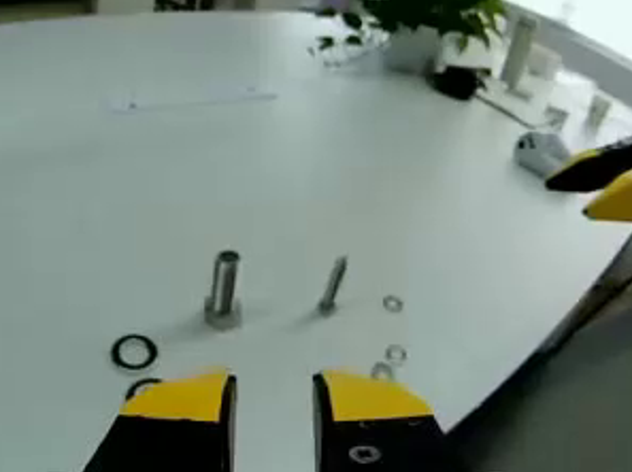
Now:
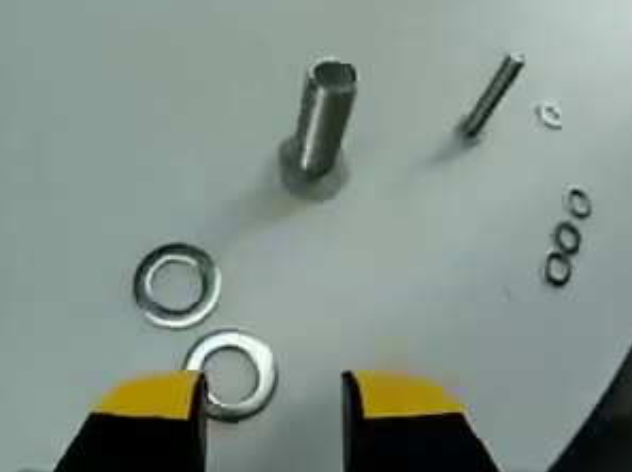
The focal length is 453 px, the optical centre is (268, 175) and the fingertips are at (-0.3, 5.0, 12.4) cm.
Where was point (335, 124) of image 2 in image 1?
[228, 286]
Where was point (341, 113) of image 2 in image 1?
[230, 280]
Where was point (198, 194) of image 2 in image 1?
[156, 316]
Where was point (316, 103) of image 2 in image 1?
[220, 273]
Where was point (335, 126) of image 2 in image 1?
[228, 287]
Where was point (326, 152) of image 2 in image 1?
[224, 302]
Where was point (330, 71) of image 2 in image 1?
[226, 255]
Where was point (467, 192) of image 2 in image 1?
[317, 338]
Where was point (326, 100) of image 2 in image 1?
[224, 272]
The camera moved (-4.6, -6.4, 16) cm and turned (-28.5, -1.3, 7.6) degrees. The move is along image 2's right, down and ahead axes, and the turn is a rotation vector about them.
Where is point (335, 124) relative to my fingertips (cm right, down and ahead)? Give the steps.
Match in image 1: (228, 286)
Lens distortion: small
With the camera's turn undone = (228, 286) rotated by (28.5, 1.3, -7.6) degrees = (238, 60)
Parallax in x = 238 - 335 = -97 px
Pixels from centre = 238 - 268 = -30 px
Depth = (focal length × move right - pixels from centre × move ahead) / parallax = (453 × (-4.6) - (-30) × 16) / (-97) = (-2083.8 - (-480)) / (-97) = -1603.8 / (-97) = 16.5 cm
Right of the camera = (x - centre x) × depth / focal length = (335 - 268) × 16.5 / 453 = 2.4 cm
Down from the camera = (y - centre y) × depth / focal length = (124 - 175) × 16.5 / 453 = -1.9 cm
Offset = (right, down, depth) - fingertips = (2.4, -1.9, 16.5) - (-0.3, 5.0, 12.4) = (2.7, -6.9, 4.1) cm
Between the fingers? no
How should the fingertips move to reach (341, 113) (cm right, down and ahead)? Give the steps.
Match in image 1: (230, 280)
Lens distortion: small
With the camera's turn undone = (230, 280) rotated by (28.5, 1.3, -7.6) degrees = (239, 54)
Parallax in x = 239 - 341 = -102 px
Pixels from centre = 239 - 268 = -29 px
Depth = (focal length × move right - pixels from centre × move ahead) / parallax = (453 × (-4.6) - (-29) × 16) / (-102) = (-2083.8 - (-464)) / (-102) = -1619.8 / (-102) = 15.9 cm
Right of the camera = (x - centre x) × depth / focal length = (341 - 268) × 15.9 / 453 = 2.6 cm
Down from the camera = (y - centre y) × depth / focal length = (113 - 175) × 15.9 / 453 = -2.2 cm
Offset = (right, down, depth) - fingertips = (2.6, -2.2, 15.9) - (-0.3, 5.0, 12.4) = (2.9, -7.2, 3.5) cm
Between the fingers? no
